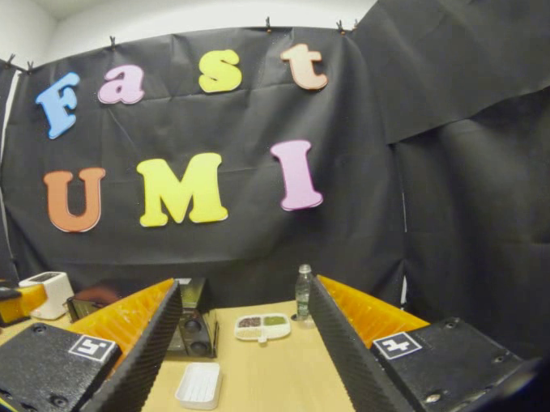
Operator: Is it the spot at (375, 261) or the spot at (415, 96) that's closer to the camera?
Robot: The spot at (415, 96)
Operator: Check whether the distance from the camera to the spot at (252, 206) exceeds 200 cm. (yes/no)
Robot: No
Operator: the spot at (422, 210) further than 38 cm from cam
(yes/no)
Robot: Yes
